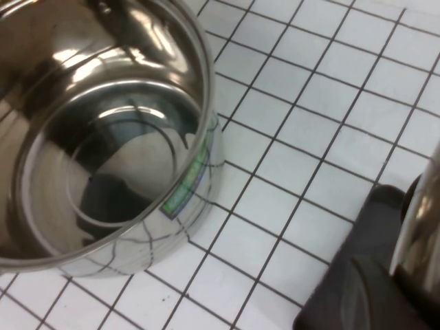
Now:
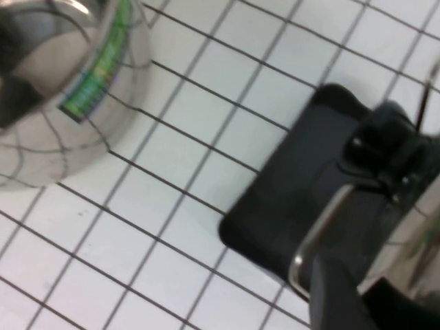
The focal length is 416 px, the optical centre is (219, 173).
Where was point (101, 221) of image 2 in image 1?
[181, 307]
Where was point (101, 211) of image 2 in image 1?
[181, 297]
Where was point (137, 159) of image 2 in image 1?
[212, 248]
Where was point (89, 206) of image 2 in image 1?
[171, 292]
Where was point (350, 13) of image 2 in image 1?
[401, 115]
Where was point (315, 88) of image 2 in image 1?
[373, 182]
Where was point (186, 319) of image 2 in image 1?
out of view
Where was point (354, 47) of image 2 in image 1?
[405, 145]
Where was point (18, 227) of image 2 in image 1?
[110, 311]
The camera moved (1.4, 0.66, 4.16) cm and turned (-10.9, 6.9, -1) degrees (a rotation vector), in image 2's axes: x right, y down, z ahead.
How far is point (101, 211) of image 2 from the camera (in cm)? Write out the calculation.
Same point in image 1: (181, 297)
Lens distortion: small
Corrected for the turn = (181, 297) rotated by (10.9, -6.9, 1) degrees = (130, 215)
Parallax in x = 130 − 101 = 29 px
Pixels from centre = 130 − 219 = -89 px
Depth = (focal length × move right − pixels from centre × move ahead) / parallax = (416 × 1.4 − (-89) × 4.16) / 29 = (582.4 − (-370.24)) / 29 = 952.64 / 29 = 32.8 cm
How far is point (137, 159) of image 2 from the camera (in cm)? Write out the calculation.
Same point in image 1: (212, 248)
Lens distortion: small
Corrected for the turn = (212, 248) rotated by (10.9, -6.9, 1) degrees = (161, 168)
Parallax in x = 161 − 137 = 24 px
Pixels from centre = 161 − 219 = -58 px
Depth = (focal length × move right − pixels from centre × move ahead) / parallax = (416 × 1.4 − (-58) × 4.16) / 24 = (582.4 − (-241.28)) / 24 = 823.68 / 24 = 34.3 cm
